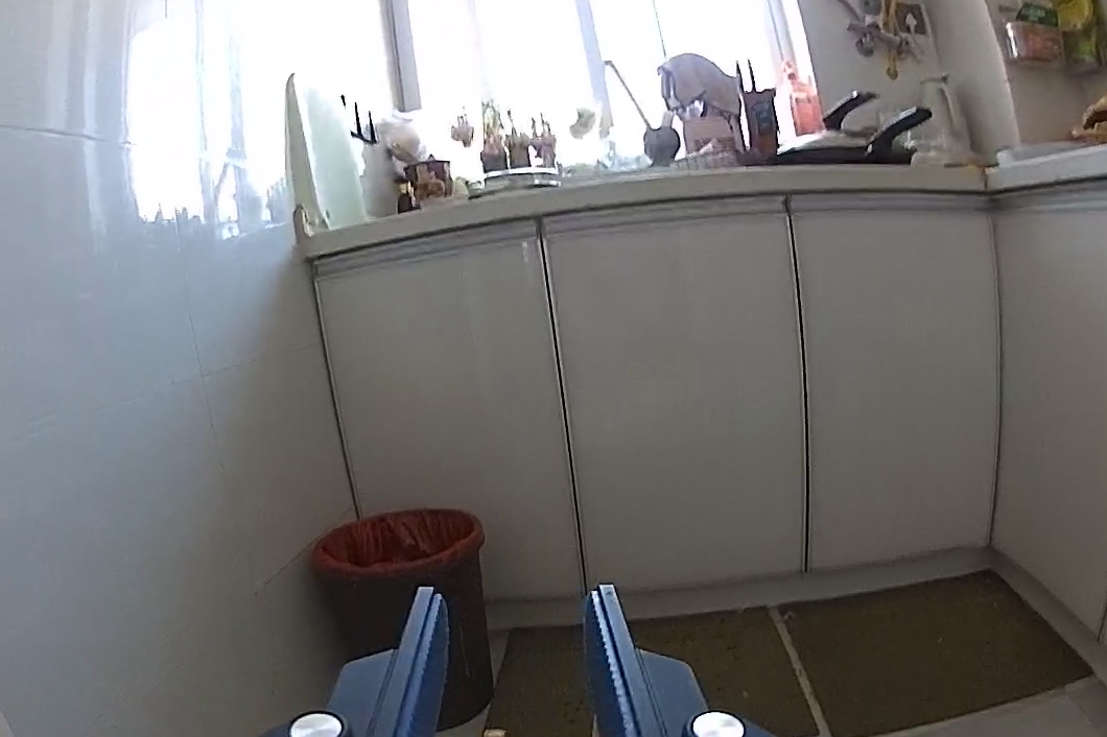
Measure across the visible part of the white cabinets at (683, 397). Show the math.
Real size ≈ 38.9 cm
Opposite edges: (567, 411), (801, 383)
Apparent size = √((801 − 567)² + (411 − 383)²) = 236 px
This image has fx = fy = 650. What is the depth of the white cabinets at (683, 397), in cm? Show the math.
Depth = focal length × real size / apparent size = 650 × 38.9 / 236 = 107.1 cm
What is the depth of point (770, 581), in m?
1.09
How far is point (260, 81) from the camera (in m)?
0.87
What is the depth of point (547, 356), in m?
1.02
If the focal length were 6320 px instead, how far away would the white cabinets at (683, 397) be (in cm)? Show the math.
Depth = focal length × real size / apparent size = 6320 × 38.9 / 236 = 1041.7 cm
